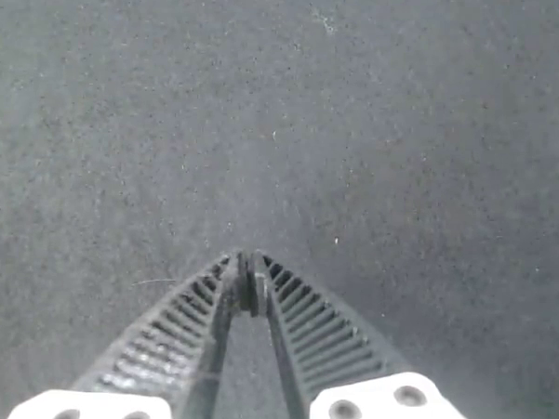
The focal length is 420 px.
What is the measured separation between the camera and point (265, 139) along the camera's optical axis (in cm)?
16.4

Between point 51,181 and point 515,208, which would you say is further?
point 51,181

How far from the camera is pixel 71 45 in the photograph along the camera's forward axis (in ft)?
0.59

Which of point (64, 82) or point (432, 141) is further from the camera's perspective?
point (64, 82)

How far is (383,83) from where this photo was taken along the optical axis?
6.37 inches

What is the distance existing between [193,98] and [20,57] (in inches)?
3.17

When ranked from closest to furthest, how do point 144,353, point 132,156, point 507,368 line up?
point 144,353 < point 507,368 < point 132,156

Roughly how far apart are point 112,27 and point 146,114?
0.04 meters

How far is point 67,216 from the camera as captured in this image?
170 mm

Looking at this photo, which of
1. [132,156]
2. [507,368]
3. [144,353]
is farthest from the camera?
[132,156]

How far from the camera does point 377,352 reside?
0.09 m

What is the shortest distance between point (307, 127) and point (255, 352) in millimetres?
86

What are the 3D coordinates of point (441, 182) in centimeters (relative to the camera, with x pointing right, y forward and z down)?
(5.9, 15.4, -1.0)

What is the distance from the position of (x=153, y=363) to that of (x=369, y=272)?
3.53 inches

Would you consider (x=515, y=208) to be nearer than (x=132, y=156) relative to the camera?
Yes

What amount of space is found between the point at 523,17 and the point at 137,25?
15.3cm

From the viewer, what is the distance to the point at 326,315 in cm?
9.8

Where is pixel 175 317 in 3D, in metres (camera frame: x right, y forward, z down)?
(-0.024, 0.097, 0.025)

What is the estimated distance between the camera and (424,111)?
6.24 inches

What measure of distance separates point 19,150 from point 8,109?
0.02 meters

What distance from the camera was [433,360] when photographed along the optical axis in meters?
0.15

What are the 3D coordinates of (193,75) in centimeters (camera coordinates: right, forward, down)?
(-3.5, 17.1, -5.4)

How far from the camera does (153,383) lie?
3.19 inches
